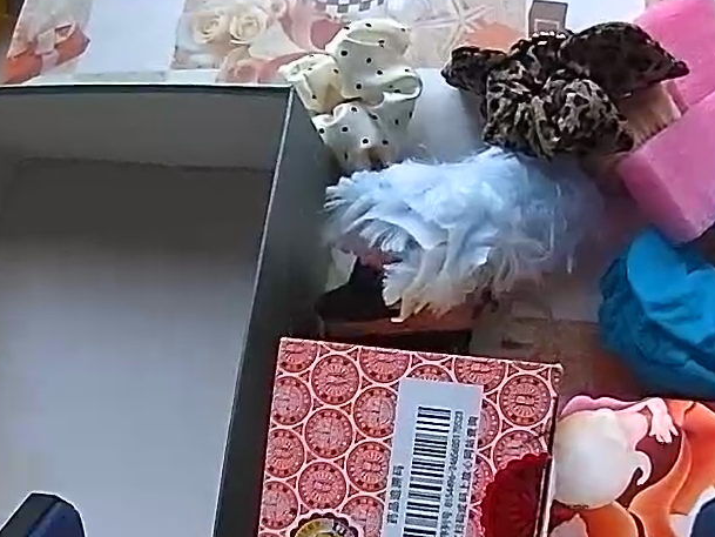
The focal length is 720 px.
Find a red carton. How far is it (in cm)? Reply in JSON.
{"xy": [404, 494], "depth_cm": 18.2}
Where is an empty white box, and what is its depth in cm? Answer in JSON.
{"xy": [52, 341], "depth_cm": 36.1}
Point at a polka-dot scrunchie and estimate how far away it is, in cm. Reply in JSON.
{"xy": [357, 88], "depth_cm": 31.7}
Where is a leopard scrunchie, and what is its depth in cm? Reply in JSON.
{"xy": [557, 88], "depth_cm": 27.3}
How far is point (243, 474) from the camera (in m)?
0.253
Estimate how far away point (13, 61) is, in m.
0.402
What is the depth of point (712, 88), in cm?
31.5
